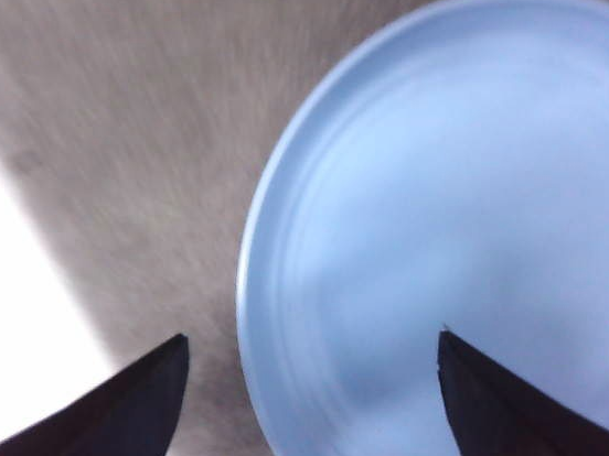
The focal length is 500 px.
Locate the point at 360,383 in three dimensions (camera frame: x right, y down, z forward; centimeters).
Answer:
(1.9, 5.4, 17.0)

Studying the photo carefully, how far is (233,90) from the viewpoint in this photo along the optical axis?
0.559 ft

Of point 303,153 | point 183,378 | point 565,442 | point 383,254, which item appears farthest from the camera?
point 383,254

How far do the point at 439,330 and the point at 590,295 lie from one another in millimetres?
59

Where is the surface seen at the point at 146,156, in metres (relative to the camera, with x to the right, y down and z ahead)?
(-0.053, -0.024, 0.168)

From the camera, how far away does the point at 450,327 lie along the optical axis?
0.176 metres

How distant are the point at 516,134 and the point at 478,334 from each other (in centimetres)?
7.2

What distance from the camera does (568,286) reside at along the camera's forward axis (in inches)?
7.14

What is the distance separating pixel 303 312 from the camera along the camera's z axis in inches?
6.40

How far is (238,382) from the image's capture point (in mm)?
176

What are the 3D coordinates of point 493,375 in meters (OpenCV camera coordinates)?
(0.037, 0.029, 0.097)

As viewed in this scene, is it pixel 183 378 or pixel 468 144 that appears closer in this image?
pixel 183 378

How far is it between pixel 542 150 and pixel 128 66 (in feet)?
0.476

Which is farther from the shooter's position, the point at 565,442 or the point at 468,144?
the point at 468,144

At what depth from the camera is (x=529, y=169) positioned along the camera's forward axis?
17.6cm

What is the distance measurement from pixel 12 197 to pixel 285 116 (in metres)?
0.093

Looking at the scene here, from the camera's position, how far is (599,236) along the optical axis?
18.2 cm

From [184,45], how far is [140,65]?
0.053 feet

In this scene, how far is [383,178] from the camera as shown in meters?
0.167

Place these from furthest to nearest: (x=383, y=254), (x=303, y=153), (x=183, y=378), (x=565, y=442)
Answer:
(x=383, y=254), (x=303, y=153), (x=183, y=378), (x=565, y=442)

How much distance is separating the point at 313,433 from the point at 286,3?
0.144 metres

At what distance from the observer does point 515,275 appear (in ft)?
0.586
